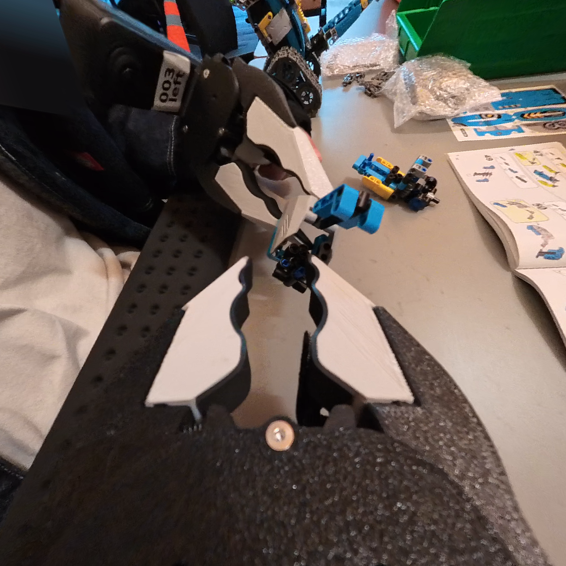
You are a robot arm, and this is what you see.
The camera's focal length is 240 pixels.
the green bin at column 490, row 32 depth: 34.6 centimeters.
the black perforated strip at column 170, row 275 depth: 23.7 centimeters.
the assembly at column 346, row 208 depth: 10.8 centimeters.
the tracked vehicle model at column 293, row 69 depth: 36.3 centimeters.
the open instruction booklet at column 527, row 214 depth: 22.8 centimeters.
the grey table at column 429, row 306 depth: 21.1 centimeters.
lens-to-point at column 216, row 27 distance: 92.4 centimeters.
